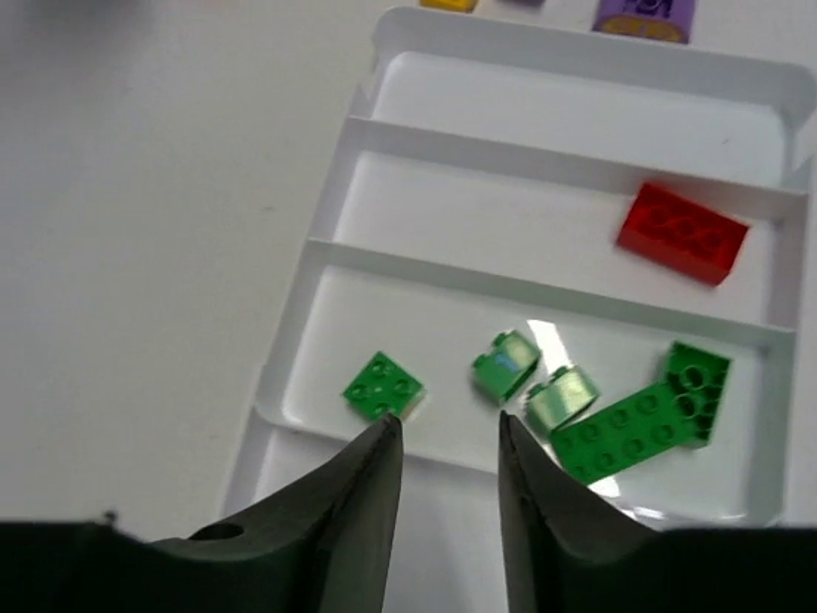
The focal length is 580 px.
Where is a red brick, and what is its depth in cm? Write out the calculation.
Pixel: (683, 233)
Endpoints: (627, 210), (736, 258)
Apparent size = sqrt((736 - 627)^2 + (258 - 210)^2) = 119 px
Physical size: about 6.4 cm
Depth = focal length * physical size / apparent size = 580 * 6.4 / 119 = 31.2 cm
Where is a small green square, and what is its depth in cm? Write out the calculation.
Pixel: (384, 387)
Endpoints: (360, 373), (408, 414)
Apparent size = sqrt((408 - 360)^2 + (414 - 373)^2) = 63 px
Physical size: about 3.4 cm
Depth = focal length * physical size / apparent size = 580 * 3.4 / 63 = 31.3 cm
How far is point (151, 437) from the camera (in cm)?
33.1
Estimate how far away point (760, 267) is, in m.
0.334
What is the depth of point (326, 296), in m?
0.343
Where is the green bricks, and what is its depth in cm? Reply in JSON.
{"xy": [629, 431], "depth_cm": 28.8}
